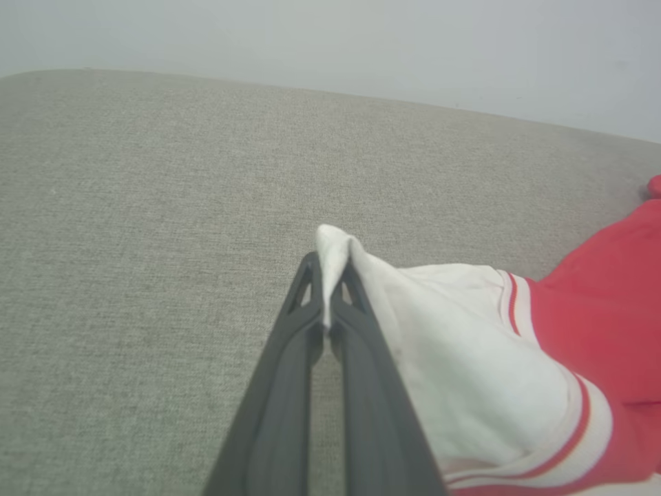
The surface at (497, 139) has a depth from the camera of 14 in.
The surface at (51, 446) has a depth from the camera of 5 in.
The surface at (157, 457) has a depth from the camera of 5 in.
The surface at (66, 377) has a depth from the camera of 6 in.
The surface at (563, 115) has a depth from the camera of 24 in.
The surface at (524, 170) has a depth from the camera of 12 in.
